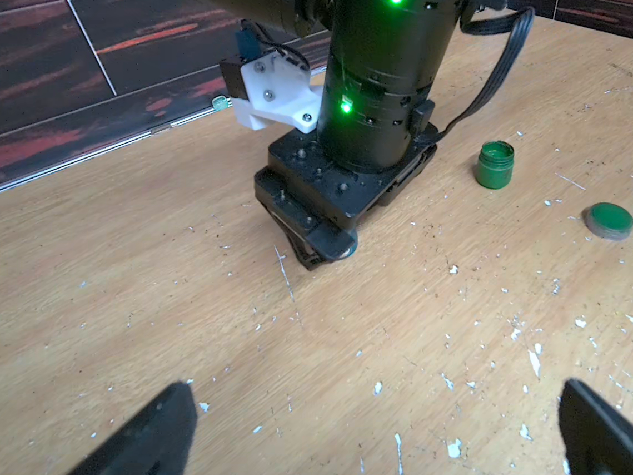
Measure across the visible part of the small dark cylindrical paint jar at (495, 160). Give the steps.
Actual size ≈ 4.4 cm
Opposite edges: (491, 188), (499, 141)
Size in the image = sqrt((499 - 491)^2 + (188 - 141)^2) = 48 px
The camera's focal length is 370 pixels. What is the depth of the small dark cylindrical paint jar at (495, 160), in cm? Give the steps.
Distance = focal length * actual size / size in the image = 370 * 4.4 / 48 = 33.9 cm
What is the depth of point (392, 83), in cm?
19.0
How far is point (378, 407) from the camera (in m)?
0.225
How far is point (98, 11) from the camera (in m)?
0.419
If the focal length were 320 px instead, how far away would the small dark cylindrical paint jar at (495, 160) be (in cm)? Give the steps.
Distance = focal length * actual size / size in the image = 320 * 4.4 / 48 = 29.3 cm
